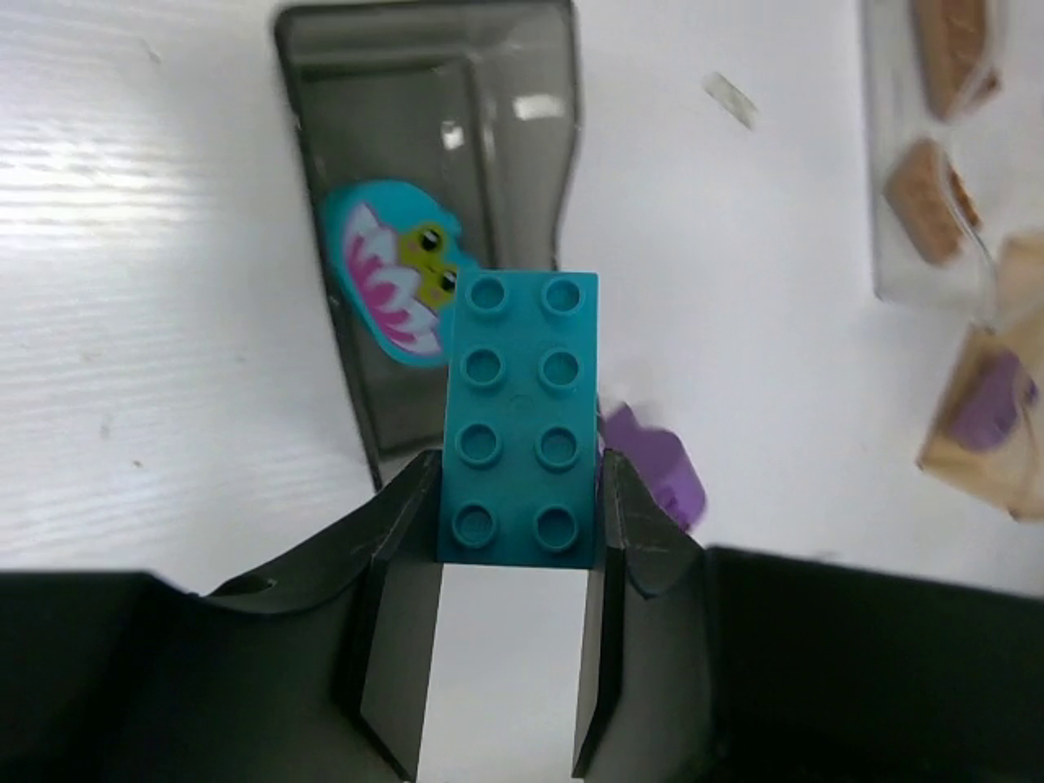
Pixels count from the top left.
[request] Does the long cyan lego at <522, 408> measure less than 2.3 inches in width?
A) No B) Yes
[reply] B
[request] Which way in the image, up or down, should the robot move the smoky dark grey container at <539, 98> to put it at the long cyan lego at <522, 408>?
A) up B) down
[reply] B
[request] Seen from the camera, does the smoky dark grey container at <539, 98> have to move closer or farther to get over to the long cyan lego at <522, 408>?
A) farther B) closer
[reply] B
